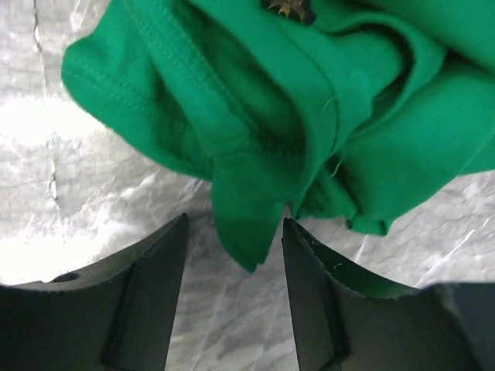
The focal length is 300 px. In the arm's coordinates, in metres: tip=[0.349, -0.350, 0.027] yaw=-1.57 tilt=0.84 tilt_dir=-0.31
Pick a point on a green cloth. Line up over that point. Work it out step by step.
Green cloth: pixel (348, 115)
Spot straight below the gripper: (234, 223)
Gap right in the image ≈ 0.030 m
Gap up in the image ≈ 0.048 m
Image right, in the arm's axes = (cos(yaw), sin(yaw)) = (cos(-1.57), sin(-1.57)) = (0.001, -1.000)
Image up, in the arm's axes = (-sin(yaw), cos(yaw)) = (1.000, 0.001)
Move = gap right × image right + gap up × image up = 0.030 × (0.001, -1.000) + 0.048 × (1.000, 0.001) = (0.048, -0.030) m
New position = tip + move = (0.349, -0.350) + (0.048, -0.030) = (0.397, -0.380) m
Distance to move = √(0.048² + (-0.030)²) = 0.057 m
Lined up before the move (within 0.02 m)? 0.057 ≥ 0.02, so no
